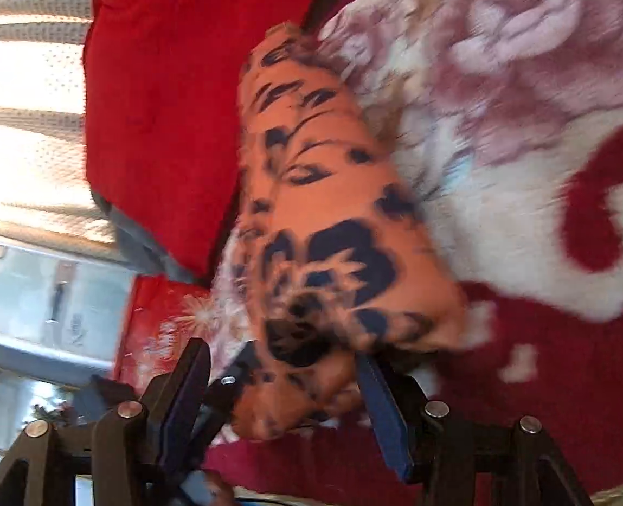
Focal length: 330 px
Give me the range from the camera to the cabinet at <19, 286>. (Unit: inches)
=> 40.6 in
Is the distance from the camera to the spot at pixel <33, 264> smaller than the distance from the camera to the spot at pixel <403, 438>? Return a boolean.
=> false
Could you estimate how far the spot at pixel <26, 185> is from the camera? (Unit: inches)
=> 37.1 in
